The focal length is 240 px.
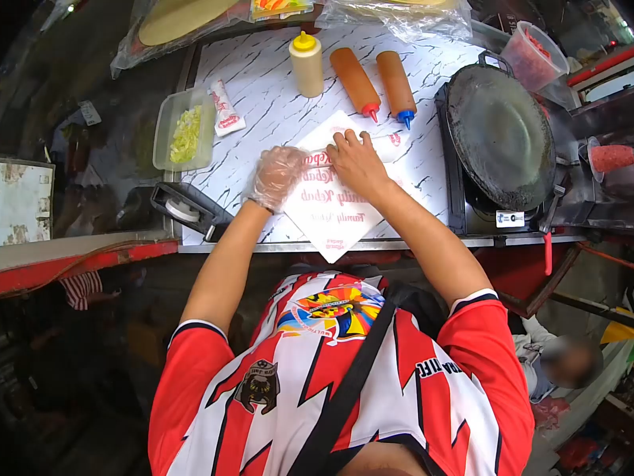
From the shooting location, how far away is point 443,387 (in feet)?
0.614

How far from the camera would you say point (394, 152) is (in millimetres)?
507

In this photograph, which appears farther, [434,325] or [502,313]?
[434,325]

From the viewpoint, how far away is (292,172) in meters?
0.447

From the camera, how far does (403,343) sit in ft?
0.893

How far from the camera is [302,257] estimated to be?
1108 millimetres

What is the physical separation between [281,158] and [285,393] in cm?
38.0

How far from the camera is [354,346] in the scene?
0.294m

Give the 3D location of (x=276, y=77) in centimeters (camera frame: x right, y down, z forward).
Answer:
(-10.6, -40.1, 51.0)

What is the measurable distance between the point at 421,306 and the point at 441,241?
139 millimetres

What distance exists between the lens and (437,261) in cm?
33.8

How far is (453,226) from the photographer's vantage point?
1.609ft

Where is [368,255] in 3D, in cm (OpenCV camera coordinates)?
(21.6, 7.2, 100.0)

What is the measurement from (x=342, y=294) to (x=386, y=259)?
67.6 centimetres

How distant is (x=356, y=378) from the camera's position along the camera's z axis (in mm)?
230

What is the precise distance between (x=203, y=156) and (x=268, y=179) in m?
0.230

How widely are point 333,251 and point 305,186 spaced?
15.6 centimetres

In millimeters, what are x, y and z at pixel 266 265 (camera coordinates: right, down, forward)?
(-330, 180, 1550)

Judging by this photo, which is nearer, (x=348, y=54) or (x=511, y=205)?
(x=511, y=205)

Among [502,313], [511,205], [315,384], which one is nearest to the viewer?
[315,384]

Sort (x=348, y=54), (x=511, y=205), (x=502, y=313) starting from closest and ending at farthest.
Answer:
(x=502, y=313) < (x=511, y=205) < (x=348, y=54)

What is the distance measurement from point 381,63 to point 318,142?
0.257 m
